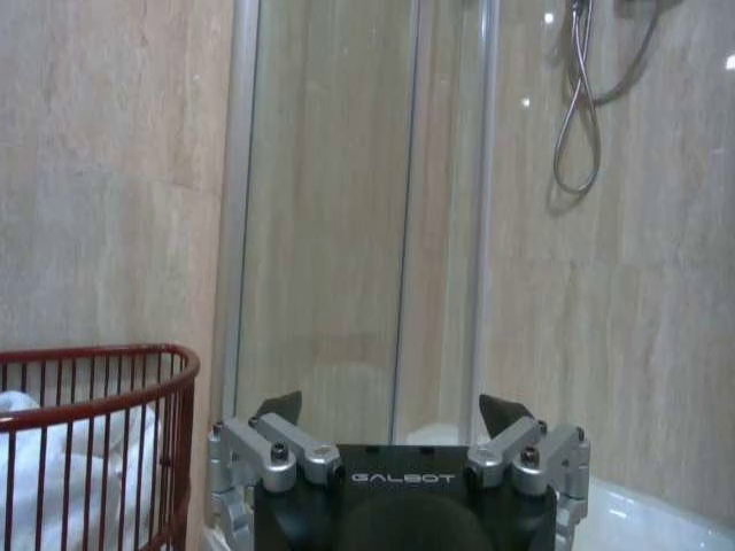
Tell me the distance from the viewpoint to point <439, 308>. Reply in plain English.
The z-distance from the camera to point <439, 308> is 125.6 centimetres.

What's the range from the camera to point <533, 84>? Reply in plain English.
In camera coordinates, point <533, 84> has a depth of 117.2 centimetres.

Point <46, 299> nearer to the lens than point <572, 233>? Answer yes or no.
Yes

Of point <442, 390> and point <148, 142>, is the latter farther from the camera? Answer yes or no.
No

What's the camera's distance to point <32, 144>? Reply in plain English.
Relative to the camera, point <32, 144> sits at a depth of 48.2 centimetres.

